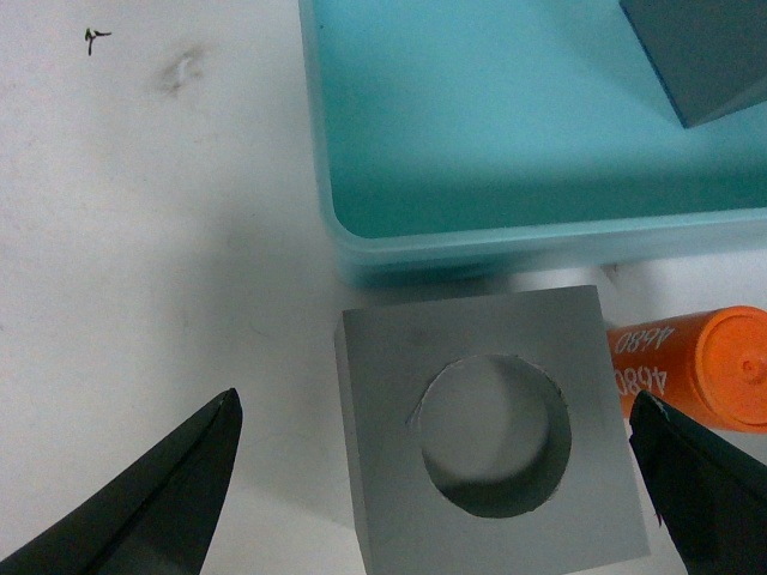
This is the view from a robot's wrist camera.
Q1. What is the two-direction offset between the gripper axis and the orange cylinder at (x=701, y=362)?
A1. The sideways and vertical offset from the gripper's axis to the orange cylinder at (x=701, y=362) is 10.2 cm right and 3.4 cm down.

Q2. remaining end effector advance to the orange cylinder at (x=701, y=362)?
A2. The orange cylinder at (x=701, y=362) lies ahead of the gripper tips, along the gripper axis, by 5.4 cm.

